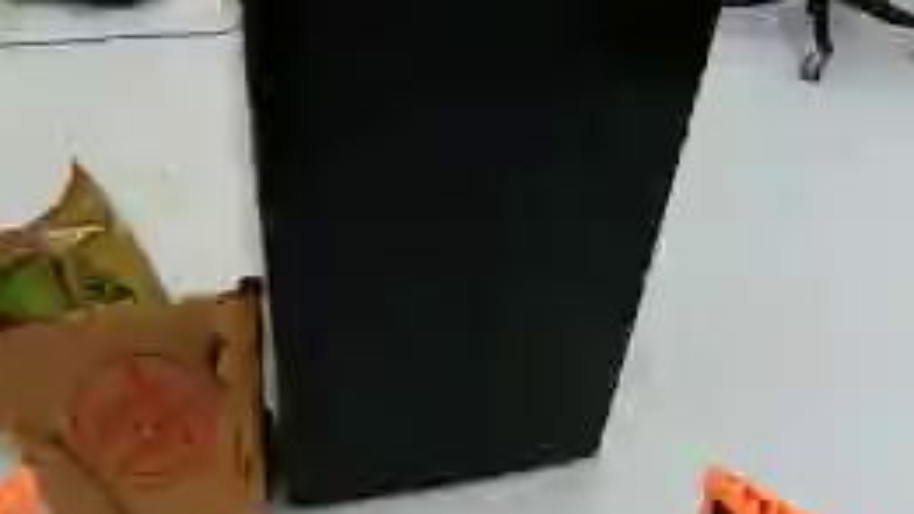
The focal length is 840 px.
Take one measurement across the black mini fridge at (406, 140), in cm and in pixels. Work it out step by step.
Actual size ~ 44.0 cm
Opposite edges: (255, 157), (687, 110)
Apparent size = sqrt((687 - 255)**2 + (157 - 110)**2) = 435 px
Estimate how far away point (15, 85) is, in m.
2.133
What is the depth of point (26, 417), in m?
1.034
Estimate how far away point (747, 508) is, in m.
0.162
